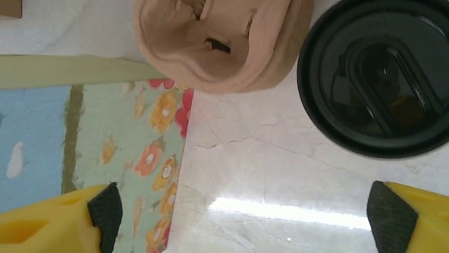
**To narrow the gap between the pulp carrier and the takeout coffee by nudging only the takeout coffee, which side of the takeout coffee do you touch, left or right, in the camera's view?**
right

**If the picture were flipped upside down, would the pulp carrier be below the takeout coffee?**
yes

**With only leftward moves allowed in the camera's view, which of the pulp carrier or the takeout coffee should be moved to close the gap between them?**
the takeout coffee

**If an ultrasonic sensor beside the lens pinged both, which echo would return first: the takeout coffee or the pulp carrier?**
the takeout coffee

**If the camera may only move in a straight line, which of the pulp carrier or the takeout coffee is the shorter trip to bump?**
the takeout coffee

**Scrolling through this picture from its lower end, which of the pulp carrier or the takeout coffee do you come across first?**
the takeout coffee

